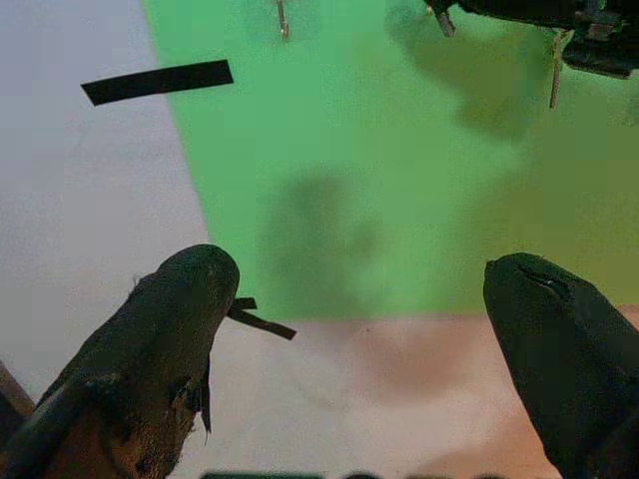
Input: Check which of the spot at <388, 15> and the spot at <89, 236> is farther from the camera.
A: the spot at <89, 236>
B: the spot at <388, 15>
Output: A
Input: Which one is more in the foreground, the spot at <389, 255> or the spot at <284, 117>?
A: the spot at <284, 117>
B: the spot at <389, 255>
Output: A
Input: Judge whether the spot at <304, 366> lies more than 200 mm away from the camera.
A: No
B: Yes
Output: B
Input: depth from camera for the spot at <281, 182>
A: 168 mm
B: 340 mm
C: 83 mm
Output: B
Input: Depth to the spot at <276, 127>, please.
A: 626 mm
B: 313 mm
C: 1254 mm
D: 156 mm
Output: B
Input: how far is the spot at <276, 127> from the spot at <389, 255> in real life
A: 302 mm
B: 1110 mm
C: 579 mm
D: 157 mm
Output: D
Input: In the actual world, the spot at <89, 236> is how far from the spot at <388, 15>?
A: 563 mm
B: 316 mm
Output: B
